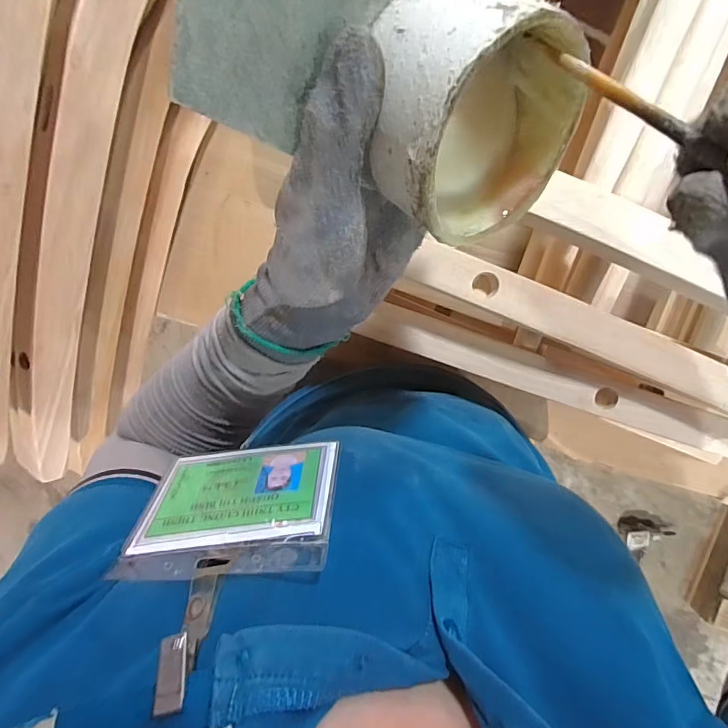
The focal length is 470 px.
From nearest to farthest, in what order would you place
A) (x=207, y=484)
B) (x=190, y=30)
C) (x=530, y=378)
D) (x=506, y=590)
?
(x=190, y=30)
(x=506, y=590)
(x=207, y=484)
(x=530, y=378)

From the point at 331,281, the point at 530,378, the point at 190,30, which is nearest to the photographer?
the point at 190,30

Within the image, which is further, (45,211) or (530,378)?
(45,211)

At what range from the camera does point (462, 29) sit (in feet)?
0.474

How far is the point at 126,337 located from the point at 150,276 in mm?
86

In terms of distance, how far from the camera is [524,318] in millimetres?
338

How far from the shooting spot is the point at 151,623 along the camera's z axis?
0.617 ft

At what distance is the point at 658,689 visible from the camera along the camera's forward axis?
0.631 ft

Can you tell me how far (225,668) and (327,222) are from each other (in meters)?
0.166

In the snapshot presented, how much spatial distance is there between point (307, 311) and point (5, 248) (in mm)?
311

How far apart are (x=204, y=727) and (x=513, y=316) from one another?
28.6 centimetres

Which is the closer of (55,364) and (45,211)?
(45,211)

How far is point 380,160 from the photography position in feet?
0.573

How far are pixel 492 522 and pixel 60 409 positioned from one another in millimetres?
482

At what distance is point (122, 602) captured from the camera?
0.196 metres

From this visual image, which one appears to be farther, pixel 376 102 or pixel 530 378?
pixel 530 378

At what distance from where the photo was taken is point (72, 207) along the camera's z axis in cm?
43.2

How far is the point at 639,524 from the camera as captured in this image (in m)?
1.332

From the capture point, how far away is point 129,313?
0.615m

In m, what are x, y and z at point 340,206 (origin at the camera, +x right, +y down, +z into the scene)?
(-0.009, -0.059, 0.179)

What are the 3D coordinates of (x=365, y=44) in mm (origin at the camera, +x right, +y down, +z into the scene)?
(0, -98, 145)

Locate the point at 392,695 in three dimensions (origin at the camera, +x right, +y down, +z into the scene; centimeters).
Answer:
(1.2, 13.8, 19.7)

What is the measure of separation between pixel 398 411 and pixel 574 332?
0.464 ft
